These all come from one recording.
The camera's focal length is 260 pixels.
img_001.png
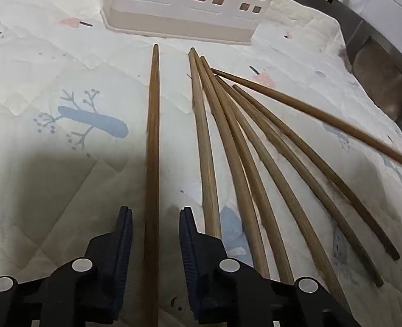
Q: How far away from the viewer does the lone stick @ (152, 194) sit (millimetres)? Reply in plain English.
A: Close to 139mm.
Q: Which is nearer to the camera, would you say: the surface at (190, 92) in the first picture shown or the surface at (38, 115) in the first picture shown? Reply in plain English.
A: Looks like the surface at (38, 115) in the first picture shown.
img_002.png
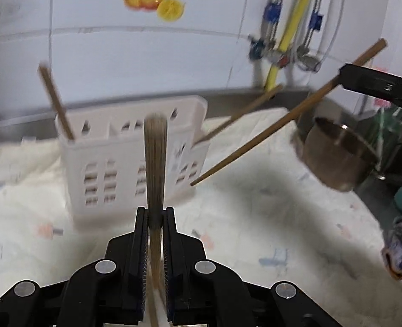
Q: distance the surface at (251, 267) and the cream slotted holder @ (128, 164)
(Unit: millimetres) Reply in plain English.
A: About 209mm.
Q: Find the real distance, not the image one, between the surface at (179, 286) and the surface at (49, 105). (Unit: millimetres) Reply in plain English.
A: roughly 340mm
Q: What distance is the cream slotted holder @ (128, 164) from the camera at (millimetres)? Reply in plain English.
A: 273mm, roughly.
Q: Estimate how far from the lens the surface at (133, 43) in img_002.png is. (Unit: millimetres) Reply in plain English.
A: Depth: 340mm.
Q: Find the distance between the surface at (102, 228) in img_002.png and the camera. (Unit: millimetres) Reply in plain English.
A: Depth: 316mm.
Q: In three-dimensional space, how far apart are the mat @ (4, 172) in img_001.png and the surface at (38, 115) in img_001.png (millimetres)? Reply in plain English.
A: roughly 46mm
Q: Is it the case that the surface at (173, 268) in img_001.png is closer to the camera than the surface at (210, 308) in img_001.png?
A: no
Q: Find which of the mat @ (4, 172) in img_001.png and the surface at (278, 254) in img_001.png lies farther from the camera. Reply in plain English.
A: The surface at (278, 254) in img_001.png, by depth.
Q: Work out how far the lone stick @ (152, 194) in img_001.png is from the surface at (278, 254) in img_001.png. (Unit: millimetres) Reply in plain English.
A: Just about 84mm.
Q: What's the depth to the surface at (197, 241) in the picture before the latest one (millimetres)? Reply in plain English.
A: The camera is 95mm from the surface at (197, 241) in the picture before the latest one.
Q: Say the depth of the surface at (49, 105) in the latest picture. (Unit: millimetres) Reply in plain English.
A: Somewhere near 318mm.
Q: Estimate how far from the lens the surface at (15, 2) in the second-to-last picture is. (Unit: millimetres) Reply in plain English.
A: About 183mm from the camera.
